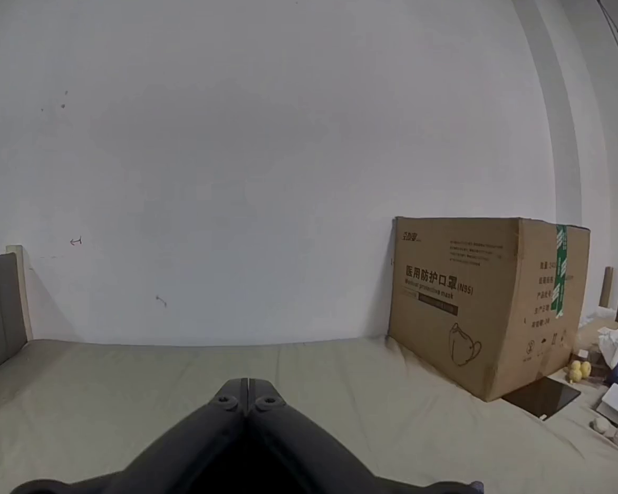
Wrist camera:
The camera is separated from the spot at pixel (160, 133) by ninety-three centimetres.
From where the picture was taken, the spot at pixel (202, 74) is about ninety-six centimetres away.
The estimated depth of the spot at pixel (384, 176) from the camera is one hundred twenty-one centimetres.
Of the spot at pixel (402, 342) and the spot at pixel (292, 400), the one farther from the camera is the spot at pixel (402, 342).
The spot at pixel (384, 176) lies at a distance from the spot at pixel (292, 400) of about ninety-one centimetres.
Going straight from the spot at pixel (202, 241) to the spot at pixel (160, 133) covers forty-three centimetres.
